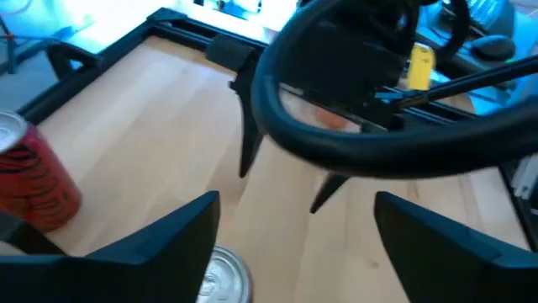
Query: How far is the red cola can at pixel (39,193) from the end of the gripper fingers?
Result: ~247 millimeters
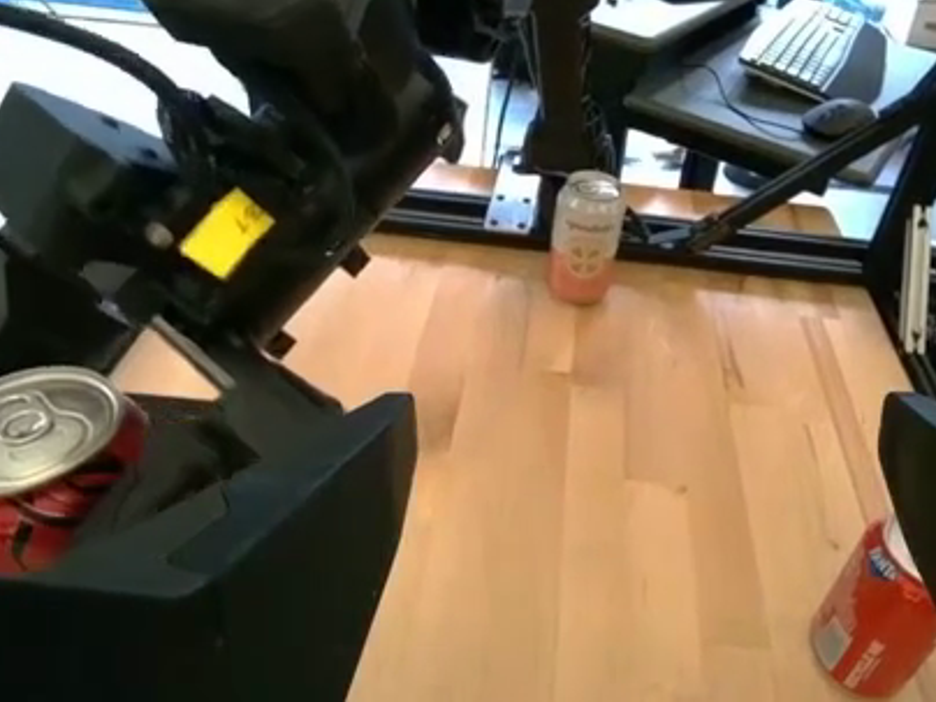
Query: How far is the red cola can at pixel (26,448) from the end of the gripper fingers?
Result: ~223 millimeters
